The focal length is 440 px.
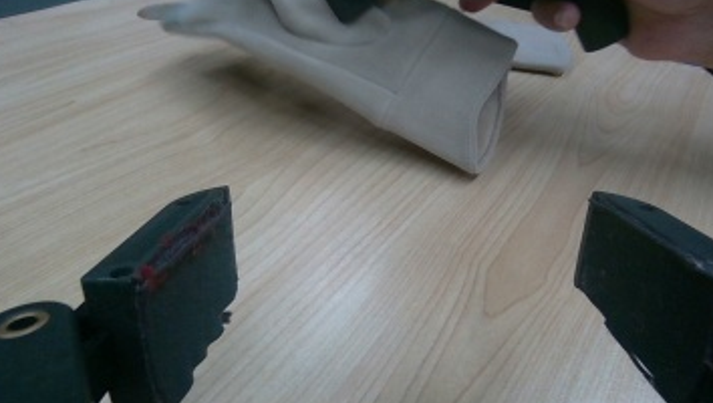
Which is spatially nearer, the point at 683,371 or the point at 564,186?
the point at 683,371

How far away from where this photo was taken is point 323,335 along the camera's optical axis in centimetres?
16.3

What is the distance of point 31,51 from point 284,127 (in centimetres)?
23.2

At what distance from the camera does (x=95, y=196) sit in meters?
0.22

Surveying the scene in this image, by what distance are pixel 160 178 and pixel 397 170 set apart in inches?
4.95

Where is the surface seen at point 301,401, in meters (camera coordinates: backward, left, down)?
(-0.144, 0.018, 0.066)

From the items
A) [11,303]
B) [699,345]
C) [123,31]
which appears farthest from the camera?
[123,31]

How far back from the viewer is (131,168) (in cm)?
23.5

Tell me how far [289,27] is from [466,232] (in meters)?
0.14

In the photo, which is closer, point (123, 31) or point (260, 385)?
point (260, 385)

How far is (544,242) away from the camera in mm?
202

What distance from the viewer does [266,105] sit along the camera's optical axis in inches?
11.37

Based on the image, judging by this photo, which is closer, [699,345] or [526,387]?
[699,345]

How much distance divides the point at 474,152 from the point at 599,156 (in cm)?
8.6

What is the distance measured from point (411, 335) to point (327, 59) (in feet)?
0.49

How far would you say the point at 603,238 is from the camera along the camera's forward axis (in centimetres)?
8.9

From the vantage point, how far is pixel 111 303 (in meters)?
0.07

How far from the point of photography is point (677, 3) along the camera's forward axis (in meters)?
0.19

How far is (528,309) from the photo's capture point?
0.17 meters

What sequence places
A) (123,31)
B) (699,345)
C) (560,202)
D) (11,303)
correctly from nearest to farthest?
1. (699,345)
2. (11,303)
3. (560,202)
4. (123,31)

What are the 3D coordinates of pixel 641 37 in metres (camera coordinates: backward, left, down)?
(-0.207, -0.139, -0.080)

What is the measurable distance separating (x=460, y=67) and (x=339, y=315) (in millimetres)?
138

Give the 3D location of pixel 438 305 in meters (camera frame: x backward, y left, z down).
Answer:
(-0.174, -0.033, 0.041)
